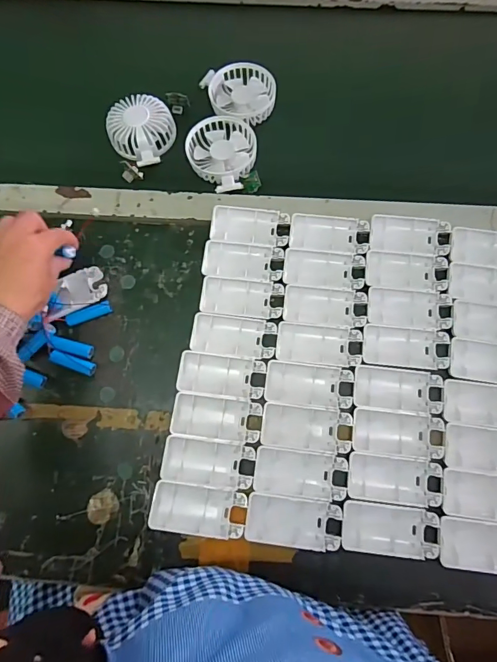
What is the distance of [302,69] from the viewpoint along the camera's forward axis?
731mm

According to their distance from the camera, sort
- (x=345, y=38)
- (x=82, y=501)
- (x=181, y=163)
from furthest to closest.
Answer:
(x=345, y=38)
(x=181, y=163)
(x=82, y=501)

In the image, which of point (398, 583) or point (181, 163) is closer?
point (398, 583)

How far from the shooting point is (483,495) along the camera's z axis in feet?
1.42

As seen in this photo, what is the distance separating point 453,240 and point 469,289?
0.06 metres

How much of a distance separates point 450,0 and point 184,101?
438 millimetres

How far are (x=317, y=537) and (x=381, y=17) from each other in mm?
745

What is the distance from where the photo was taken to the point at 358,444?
1.460 ft

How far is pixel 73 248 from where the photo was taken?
1.559 feet

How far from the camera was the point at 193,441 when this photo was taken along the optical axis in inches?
18.20

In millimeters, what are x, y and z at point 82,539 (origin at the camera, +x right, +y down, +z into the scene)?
(-167, 210, 454)

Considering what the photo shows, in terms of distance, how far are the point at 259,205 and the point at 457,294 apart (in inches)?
10.13

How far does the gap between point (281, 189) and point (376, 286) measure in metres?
0.50

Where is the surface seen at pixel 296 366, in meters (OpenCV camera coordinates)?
(0.055, 0.039, 0.477)

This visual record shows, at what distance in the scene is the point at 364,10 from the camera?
0.61m

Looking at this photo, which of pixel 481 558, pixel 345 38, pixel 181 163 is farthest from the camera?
pixel 345 38

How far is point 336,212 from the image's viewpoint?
49.7 cm

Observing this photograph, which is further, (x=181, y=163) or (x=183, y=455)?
(x=181, y=163)

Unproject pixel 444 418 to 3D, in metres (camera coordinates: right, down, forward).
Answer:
(0.207, 0.091, 0.440)

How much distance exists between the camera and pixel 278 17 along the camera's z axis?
2.158 feet

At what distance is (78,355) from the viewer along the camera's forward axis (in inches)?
19.03

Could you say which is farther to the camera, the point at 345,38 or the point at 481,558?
the point at 345,38

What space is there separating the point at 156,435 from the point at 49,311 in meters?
0.18
